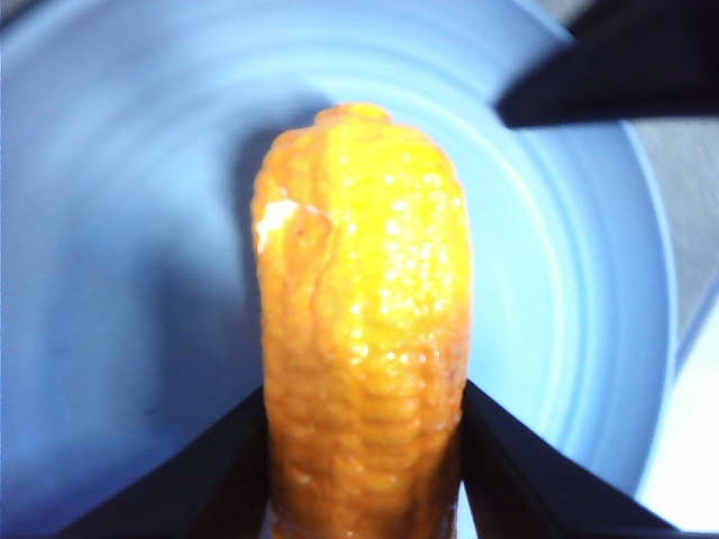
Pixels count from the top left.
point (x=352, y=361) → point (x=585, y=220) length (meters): 0.12
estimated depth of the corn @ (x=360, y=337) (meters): 0.09
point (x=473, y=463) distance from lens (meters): 0.10
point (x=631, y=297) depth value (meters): 0.18
